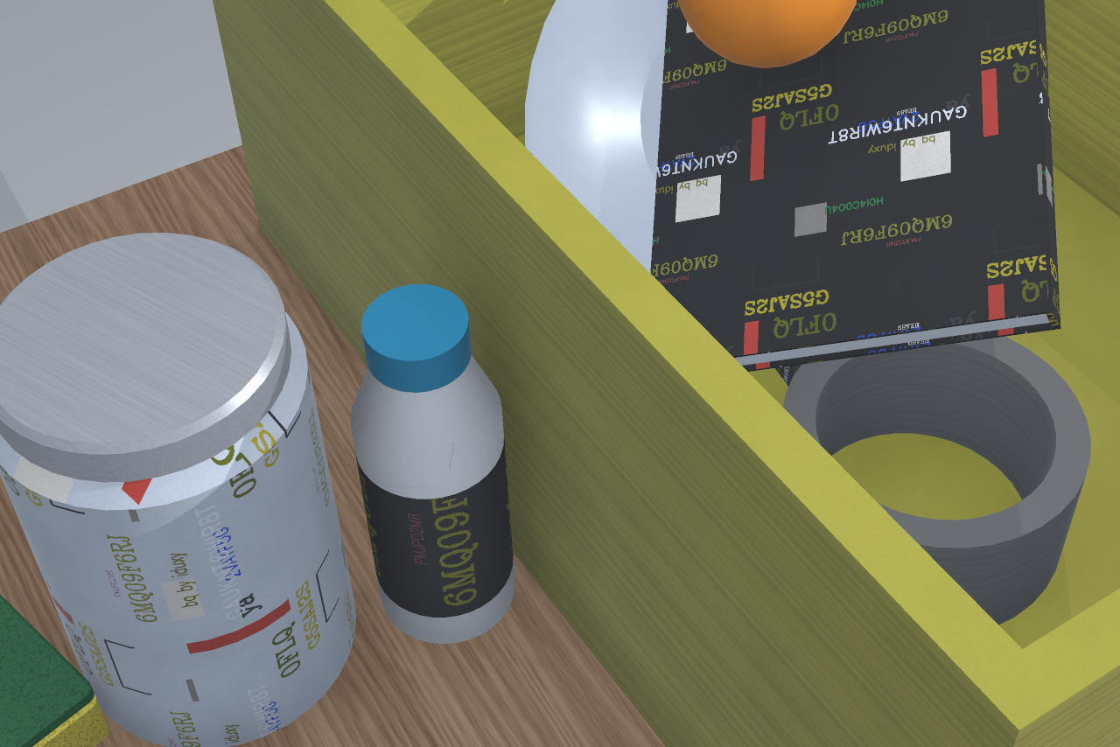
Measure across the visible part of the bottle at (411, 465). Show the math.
Actual size: about 4.3 cm
Opposite edges: (358, 470), (504, 457)
Size in the image = sqrt((504 - 358)^2 + (470 - 457)^2) = 147 px
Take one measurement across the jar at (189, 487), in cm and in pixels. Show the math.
Actual size: about 8.5 cm
Opposite edges: (20, 521), (326, 461)
Size in the image = sqrt((326 - 20)^2 + (521 - 461)^2) = 312 px
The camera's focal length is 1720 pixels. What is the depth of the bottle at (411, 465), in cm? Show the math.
Distance = focal length * actual size / size in the image = 1720 * 4.3 / 147 = 50.3 cm
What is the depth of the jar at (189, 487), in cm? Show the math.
Distance = focal length * actual size / size in the image = 1720 * 8.5 / 312 = 46.9 cm
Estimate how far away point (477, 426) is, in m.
0.50
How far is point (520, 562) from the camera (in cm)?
58.2
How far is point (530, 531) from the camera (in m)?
0.56
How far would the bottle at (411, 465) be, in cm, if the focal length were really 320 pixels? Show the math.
Distance = focal length * actual size / size in the image = 320 * 4.3 / 147 = 9.4 cm
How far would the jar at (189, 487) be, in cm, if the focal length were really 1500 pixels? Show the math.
Distance = focal length * actual size / size in the image = 1500 * 8.5 / 312 = 40.9 cm
